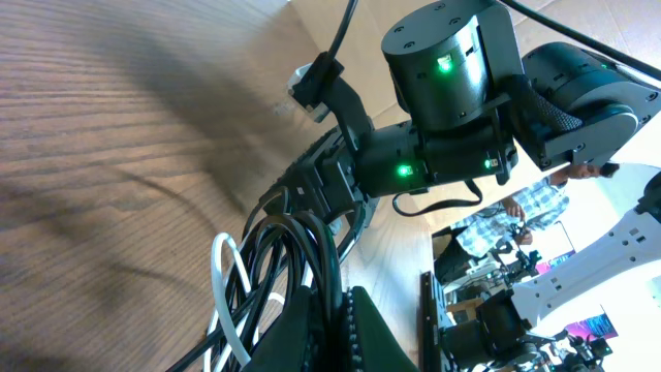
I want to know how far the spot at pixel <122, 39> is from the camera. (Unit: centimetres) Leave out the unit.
29.5
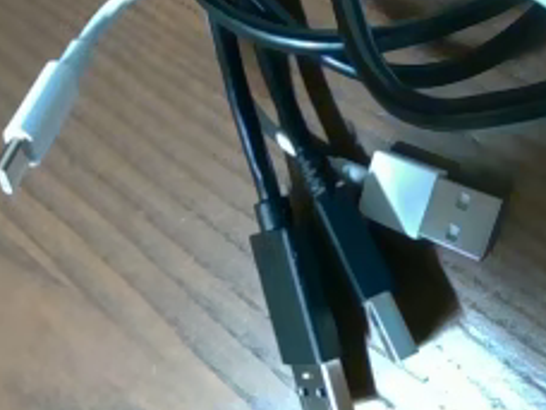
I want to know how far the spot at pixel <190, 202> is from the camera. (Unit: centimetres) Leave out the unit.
17.9
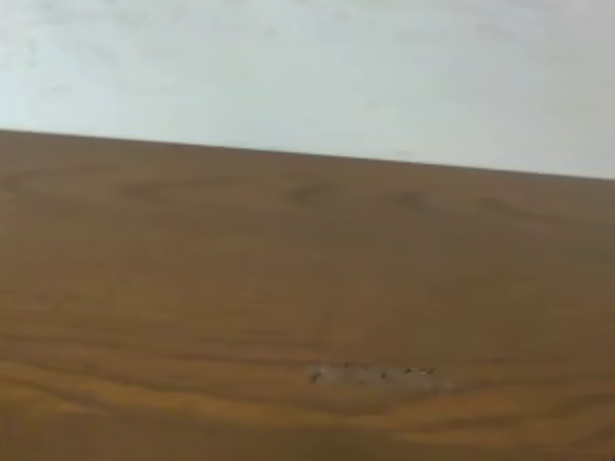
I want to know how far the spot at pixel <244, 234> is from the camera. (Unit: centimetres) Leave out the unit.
47.8
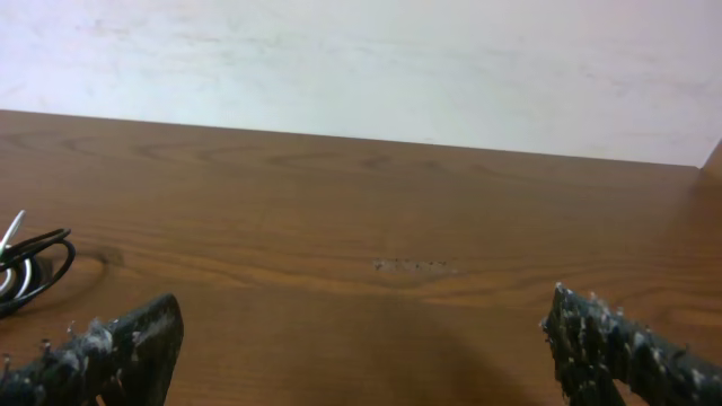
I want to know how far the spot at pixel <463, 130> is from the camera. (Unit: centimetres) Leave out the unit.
57.8
